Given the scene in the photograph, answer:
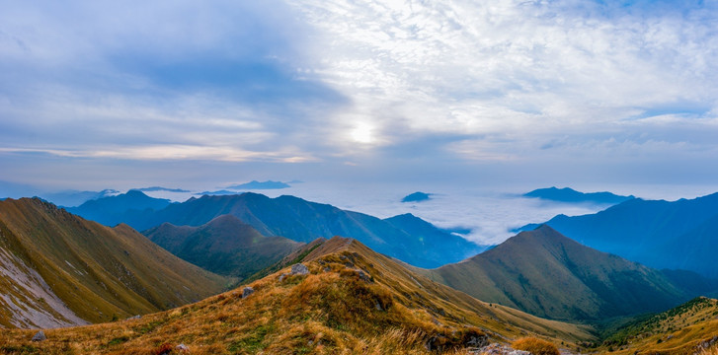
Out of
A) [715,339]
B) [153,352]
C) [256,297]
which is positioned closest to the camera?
[153,352]

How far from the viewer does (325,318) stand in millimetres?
19625

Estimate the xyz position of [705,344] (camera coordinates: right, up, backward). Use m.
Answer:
(43.99, -21.24, -39.88)

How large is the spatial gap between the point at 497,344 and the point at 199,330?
1870 cm

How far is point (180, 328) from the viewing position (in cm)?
2225

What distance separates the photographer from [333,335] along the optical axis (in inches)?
642

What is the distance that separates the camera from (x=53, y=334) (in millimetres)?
21609

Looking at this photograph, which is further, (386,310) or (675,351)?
(675,351)

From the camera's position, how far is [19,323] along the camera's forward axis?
7181cm

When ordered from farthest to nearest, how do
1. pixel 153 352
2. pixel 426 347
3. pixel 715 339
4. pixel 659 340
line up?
1. pixel 659 340
2. pixel 715 339
3. pixel 426 347
4. pixel 153 352

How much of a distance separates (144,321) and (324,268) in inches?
698

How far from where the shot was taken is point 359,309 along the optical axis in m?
21.6

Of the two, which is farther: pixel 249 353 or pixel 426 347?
pixel 426 347

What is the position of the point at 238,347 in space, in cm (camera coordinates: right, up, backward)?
(-643, -909, -1677)

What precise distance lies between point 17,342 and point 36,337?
50.7 inches

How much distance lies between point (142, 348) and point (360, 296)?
43.5 feet

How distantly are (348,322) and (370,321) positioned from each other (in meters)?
1.89

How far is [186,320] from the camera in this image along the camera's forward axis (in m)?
24.4

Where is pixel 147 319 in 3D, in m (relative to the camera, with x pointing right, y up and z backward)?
(-18.17, -12.18, -27.02)

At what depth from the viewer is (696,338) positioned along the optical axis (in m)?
49.5

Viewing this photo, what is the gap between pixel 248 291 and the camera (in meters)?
29.5

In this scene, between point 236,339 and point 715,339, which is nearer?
point 236,339

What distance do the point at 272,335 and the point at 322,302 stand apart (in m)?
4.40
